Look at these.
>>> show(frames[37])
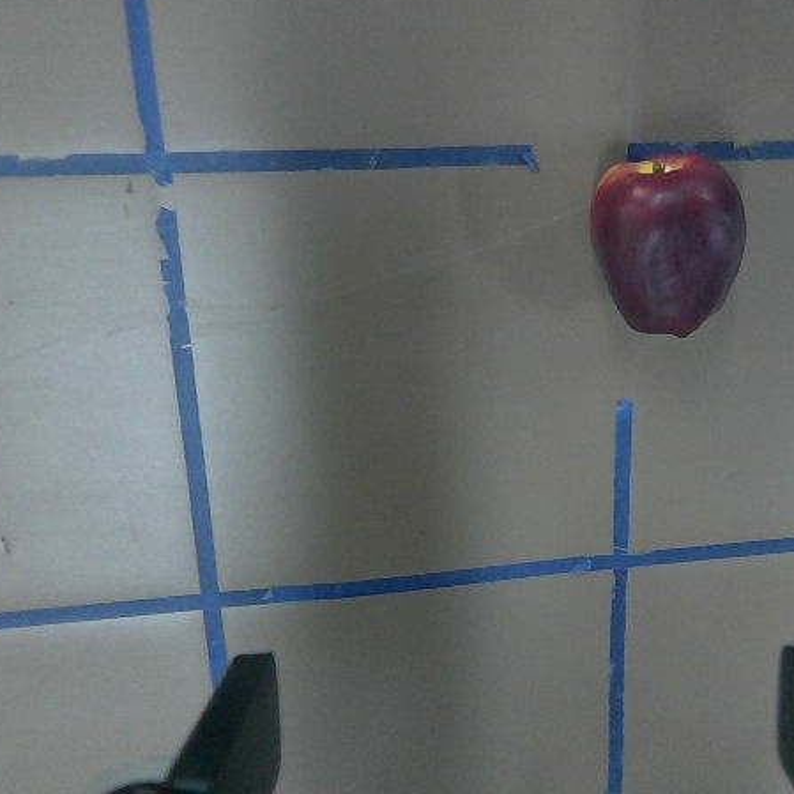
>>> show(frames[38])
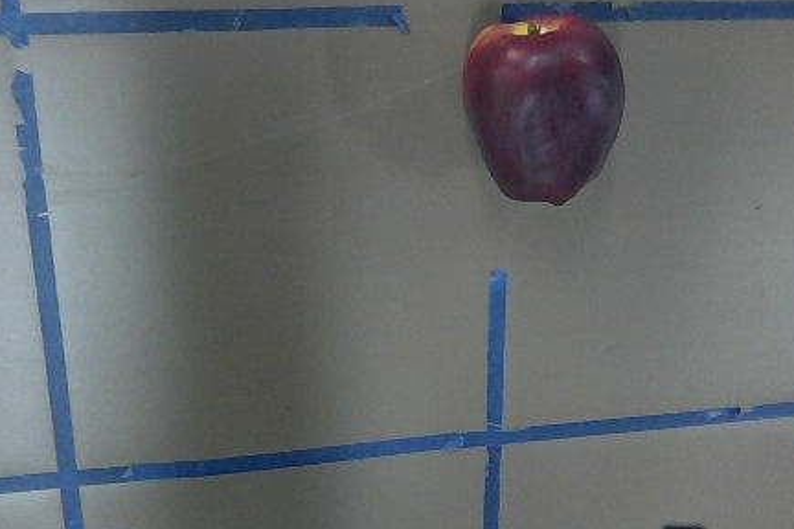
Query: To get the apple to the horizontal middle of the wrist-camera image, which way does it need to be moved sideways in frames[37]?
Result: Left.
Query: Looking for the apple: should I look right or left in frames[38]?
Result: Right.
